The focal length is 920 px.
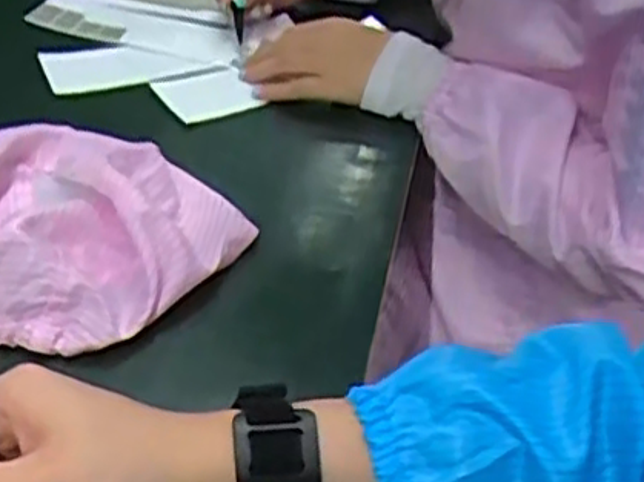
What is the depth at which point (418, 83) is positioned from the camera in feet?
2.274

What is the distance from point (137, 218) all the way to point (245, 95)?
0.247 meters

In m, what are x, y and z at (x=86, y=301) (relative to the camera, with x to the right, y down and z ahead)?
(-0.130, 0.033, 0.501)

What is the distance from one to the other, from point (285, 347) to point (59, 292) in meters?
0.163

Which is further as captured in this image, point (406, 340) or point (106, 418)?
point (406, 340)

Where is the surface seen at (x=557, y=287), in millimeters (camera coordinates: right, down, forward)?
(173, 35, 687)

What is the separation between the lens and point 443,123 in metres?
0.674

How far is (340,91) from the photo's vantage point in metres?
0.725

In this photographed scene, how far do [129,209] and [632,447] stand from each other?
0.303 metres

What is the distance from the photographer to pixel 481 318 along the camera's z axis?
763 mm

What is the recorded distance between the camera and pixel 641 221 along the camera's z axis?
1.924ft

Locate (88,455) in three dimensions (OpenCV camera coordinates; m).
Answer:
(-0.095, 0.087, 0.368)

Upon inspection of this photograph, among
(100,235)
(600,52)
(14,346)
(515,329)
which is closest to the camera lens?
(14,346)

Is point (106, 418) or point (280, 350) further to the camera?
point (280, 350)

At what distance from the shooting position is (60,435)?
36.7 centimetres

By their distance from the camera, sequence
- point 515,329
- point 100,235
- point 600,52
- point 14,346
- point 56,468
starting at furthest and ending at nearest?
point 515,329
point 600,52
point 100,235
point 14,346
point 56,468

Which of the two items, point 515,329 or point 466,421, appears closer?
point 466,421

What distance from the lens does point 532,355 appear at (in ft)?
1.368

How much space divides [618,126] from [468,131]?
0.100 m

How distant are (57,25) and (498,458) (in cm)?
59.2

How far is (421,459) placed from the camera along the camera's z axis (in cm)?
39.0

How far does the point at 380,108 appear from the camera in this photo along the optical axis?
73.1 cm

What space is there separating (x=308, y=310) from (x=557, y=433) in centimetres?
24.1
